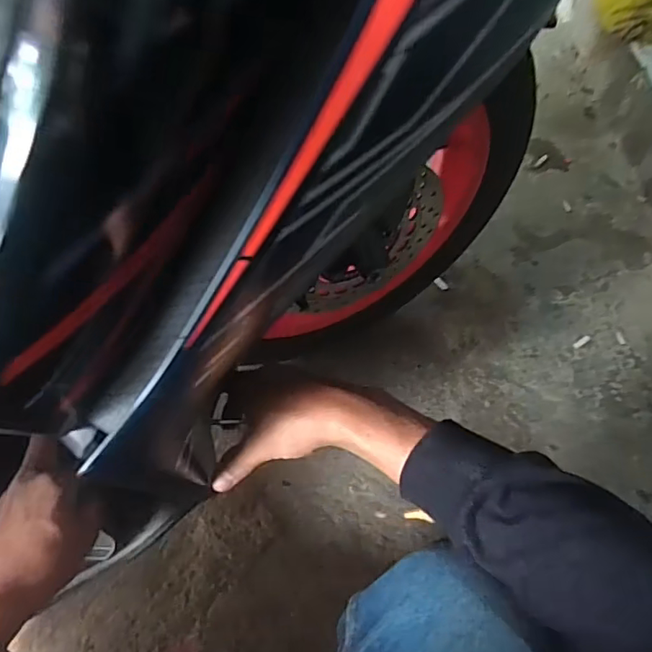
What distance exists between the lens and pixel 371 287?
2.395 feet

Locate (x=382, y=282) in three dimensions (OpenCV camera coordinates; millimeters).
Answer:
(74, -54, 736)

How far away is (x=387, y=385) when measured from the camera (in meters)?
0.820

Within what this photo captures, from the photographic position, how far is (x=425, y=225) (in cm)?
66.9

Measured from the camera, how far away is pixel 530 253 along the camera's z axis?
39.26 inches

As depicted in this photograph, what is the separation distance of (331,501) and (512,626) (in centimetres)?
42.1

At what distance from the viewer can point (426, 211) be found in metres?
0.648

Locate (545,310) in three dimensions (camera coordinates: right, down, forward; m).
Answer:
(0.355, -0.022, 0.919)

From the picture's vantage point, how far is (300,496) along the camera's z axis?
720mm

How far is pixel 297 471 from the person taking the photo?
2.410 ft

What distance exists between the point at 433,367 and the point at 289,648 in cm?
43.0

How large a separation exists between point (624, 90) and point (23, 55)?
1282 mm

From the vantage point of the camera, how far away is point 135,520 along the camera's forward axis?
0.452m

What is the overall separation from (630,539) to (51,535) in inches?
13.58

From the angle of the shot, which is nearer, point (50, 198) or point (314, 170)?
point (50, 198)

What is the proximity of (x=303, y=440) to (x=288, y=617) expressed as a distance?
1.249 feet

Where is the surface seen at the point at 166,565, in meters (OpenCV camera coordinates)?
(-0.199, 0.299, 0.665)

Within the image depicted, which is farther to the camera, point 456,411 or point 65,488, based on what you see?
point 456,411

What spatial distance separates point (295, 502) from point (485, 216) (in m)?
0.457

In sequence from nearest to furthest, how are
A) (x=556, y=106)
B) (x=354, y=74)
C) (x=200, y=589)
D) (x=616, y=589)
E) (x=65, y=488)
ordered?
(x=354, y=74), (x=616, y=589), (x=65, y=488), (x=200, y=589), (x=556, y=106)

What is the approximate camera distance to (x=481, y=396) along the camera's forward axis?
2.652 ft

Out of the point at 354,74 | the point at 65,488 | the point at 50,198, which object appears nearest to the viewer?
the point at 50,198

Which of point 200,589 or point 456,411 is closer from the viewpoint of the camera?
point 200,589
